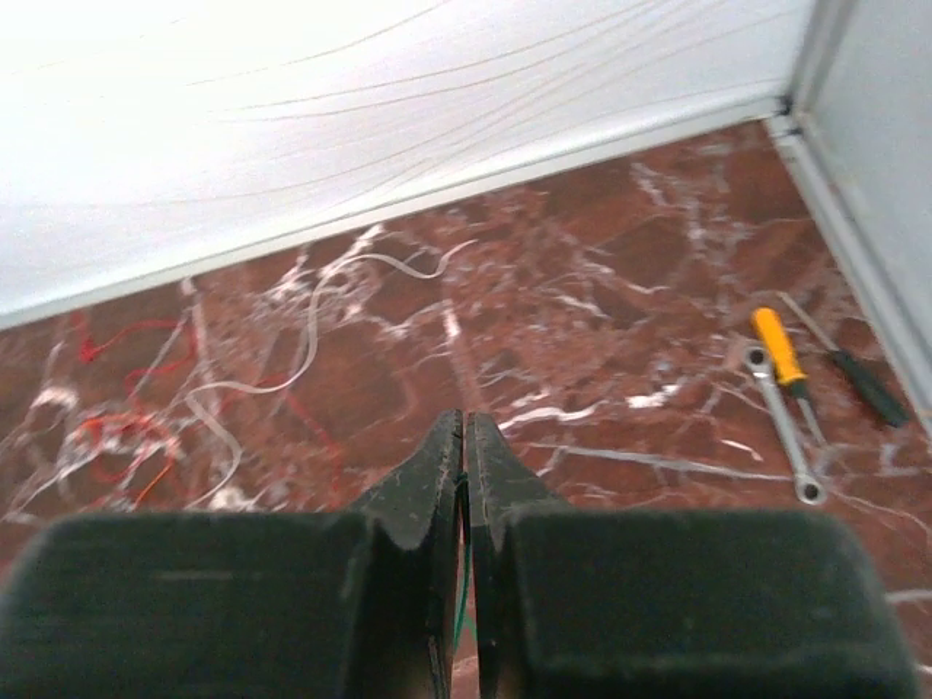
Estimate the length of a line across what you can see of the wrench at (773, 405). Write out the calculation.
Actual size ~ 13.9 cm
Edges: (749, 347), (815, 504)
Size in the image = sqrt((815 - 749)**2 + (504 - 347)**2) = 170 px
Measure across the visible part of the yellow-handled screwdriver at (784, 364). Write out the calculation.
Actual size ~ 12.6 cm
Edges: (760, 309), (822, 446)
Size in the image = sqrt((822 - 760)**2 + (446 - 309)**2) = 150 px
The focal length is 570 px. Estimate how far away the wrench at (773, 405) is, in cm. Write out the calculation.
Distance = focal length * actual size / size in the image = 570 * 13.9 / 170 = 46.6 cm
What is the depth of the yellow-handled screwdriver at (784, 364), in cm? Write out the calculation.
Distance = focal length * actual size / size in the image = 570 * 12.6 / 150 = 47.9 cm
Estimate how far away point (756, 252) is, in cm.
54.1
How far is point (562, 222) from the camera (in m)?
0.607
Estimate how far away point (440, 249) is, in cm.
63.1
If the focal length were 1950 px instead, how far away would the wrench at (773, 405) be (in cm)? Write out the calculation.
Distance = focal length * actual size / size in the image = 1950 * 13.9 / 170 = 159.4 cm
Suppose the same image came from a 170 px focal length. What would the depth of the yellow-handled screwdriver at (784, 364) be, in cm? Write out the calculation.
Distance = focal length * actual size / size in the image = 170 * 12.6 / 150 = 14.3 cm
